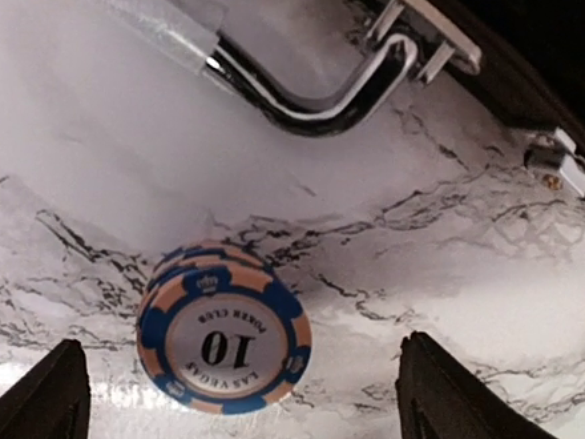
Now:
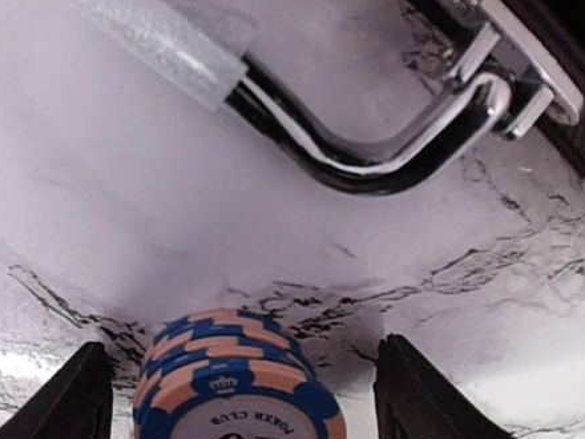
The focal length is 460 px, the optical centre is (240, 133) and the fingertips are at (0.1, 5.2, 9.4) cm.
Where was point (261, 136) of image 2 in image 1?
[233, 93]
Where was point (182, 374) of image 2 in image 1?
[175, 279]
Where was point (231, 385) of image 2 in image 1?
[213, 283]
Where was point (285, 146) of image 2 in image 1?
[251, 100]
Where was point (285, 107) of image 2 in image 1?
[249, 69]
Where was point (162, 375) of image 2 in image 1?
[159, 286]
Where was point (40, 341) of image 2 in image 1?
[59, 276]
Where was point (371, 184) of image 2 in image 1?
[319, 127]
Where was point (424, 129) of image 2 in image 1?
[355, 80]
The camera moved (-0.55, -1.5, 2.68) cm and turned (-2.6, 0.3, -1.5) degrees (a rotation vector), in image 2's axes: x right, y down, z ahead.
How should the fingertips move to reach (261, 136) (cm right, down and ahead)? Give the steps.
Match in image 1: (233, 93)
Lens distortion: small
Without the rotation = (233, 93) rotated by (2.6, -0.3, 1.5) degrees = (232, 72)
Disparity in y = 72 - 136 = -64 px
Pixels from centre = 72 - 133 = -61 px
Depth = (focal length * move down - pixels from centre * move ahead) / disparity = (460 * (-1.5) - (-61) * 2.68) / (-64) = (-690 - (-163.48)) / (-64) = -526.52 / (-64) = 8.2 cm
Right of the camera = (x - centre x) * depth / focal length = (261 - 240) * 8.2 / 460 = 0.4 cm
Down from the camera = (y - centre y) * depth / focal length = (136 - 133) * 8.2 / 460 = 0.1 cm
Offset = (right, down, depth) - fingertips = (0.4, 0.1, 8.2) - (0.1, 5.2, 9.4) = (0.3, -5.1, -1.2) cm
Would closing now pinch that exact spot? no
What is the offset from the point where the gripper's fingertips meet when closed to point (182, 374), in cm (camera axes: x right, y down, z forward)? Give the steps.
Match in image 1: (175, 279)
Lens distortion: too large to triangulate
Depth by eye ≈ 7.4 cm
Right of the camera ≈ -1.0 cm
Down from the camera ≈ 4.3 cm
Offset = (right, down, depth) - fingertips = (-1.0, 4.3, 7.4) - (0.1, 5.2, 9.4) = (-1.1, -0.9, -2.0) cm
Would closing now pinch that exact spot? maybe
